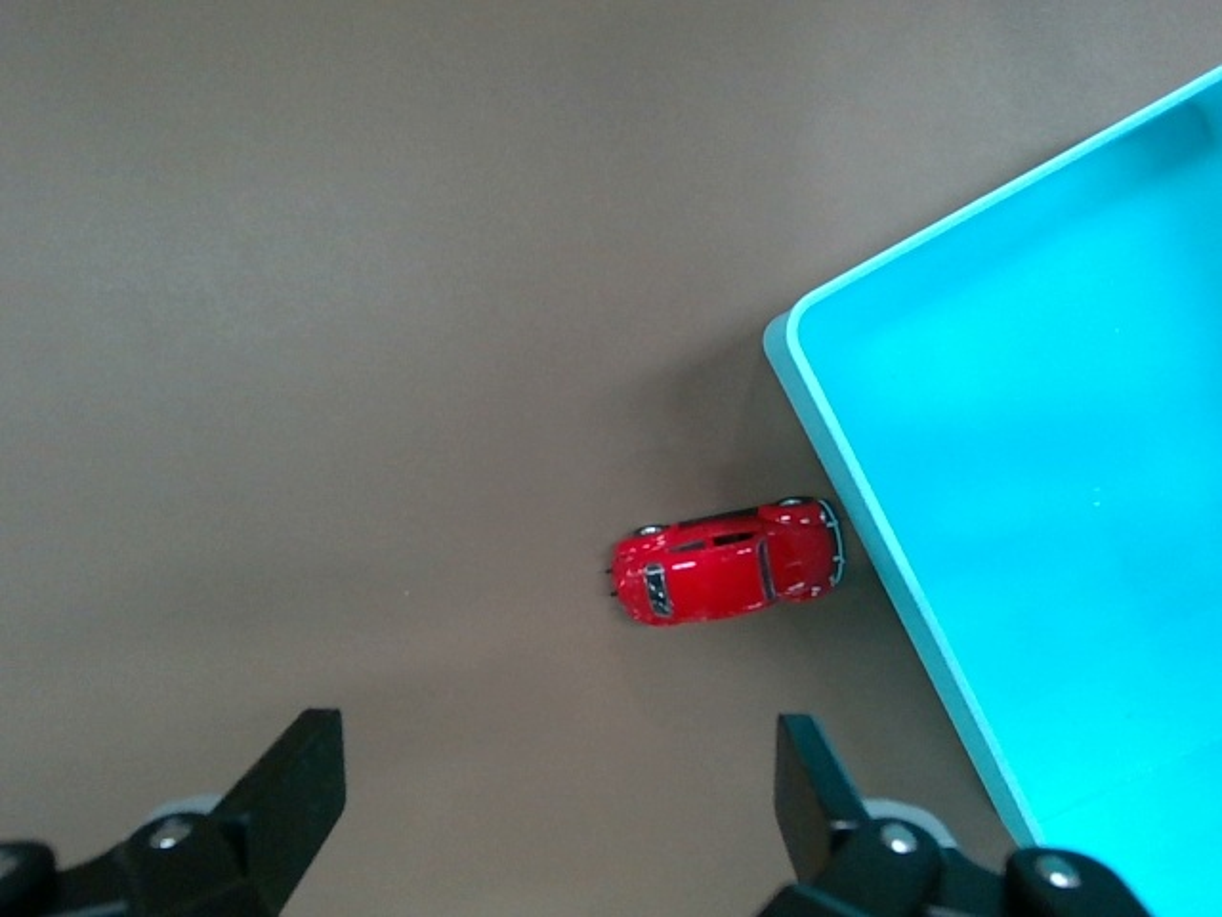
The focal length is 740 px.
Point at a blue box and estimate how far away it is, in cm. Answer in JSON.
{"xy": [1003, 386], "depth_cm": 34.9}
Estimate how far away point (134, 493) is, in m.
0.358
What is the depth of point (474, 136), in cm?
33.3
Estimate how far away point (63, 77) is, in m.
0.328
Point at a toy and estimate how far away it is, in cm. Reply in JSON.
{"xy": [739, 562], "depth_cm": 33.2}
